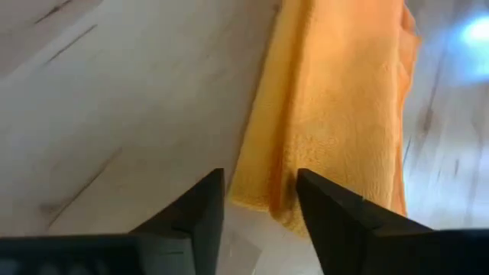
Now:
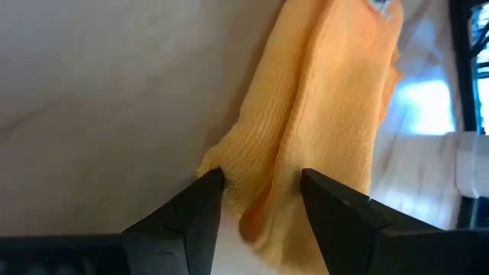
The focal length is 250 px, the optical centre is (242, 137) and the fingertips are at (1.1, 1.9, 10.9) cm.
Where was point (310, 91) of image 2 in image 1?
[306, 86]
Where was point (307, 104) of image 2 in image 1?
[305, 97]
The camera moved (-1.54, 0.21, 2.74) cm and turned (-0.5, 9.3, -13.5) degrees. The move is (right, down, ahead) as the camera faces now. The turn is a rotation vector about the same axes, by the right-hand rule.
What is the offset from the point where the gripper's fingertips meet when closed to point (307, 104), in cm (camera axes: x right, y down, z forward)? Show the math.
Same point in image 1: (305, 97)
Lens distortion: small
Corrected for the turn = (305, 97) rotated by (0.5, -9.3, 13.5) degrees = (271, 107)
Disparity in x = 271 - 307 = -36 px
Pixels from centre = 271 - 242 = 29 px
Depth = (focal length * move right - pixels from centre * move ahead) / disparity = (250 * (-1.54) - 29 * 2.74) / (-36) = (-385 - 79.46) / (-36) = -464.46 / (-36) = 12.9 cm
Right of the camera = (x - centre x) * depth / focal length = (307 - 242) * 12.9 / 250 = 3.4 cm
Down from the camera = (y - centre y) * depth / focal length = (104 - 137) * 12.9 / 250 = -1.7 cm
From the fingertips = (right, down, depth) - fingertips = (3.4, -1.7, 12.9) - (1.1, 1.9, 10.9) = (2.3, -3.6, 2.0) cm
Between the fingers? no
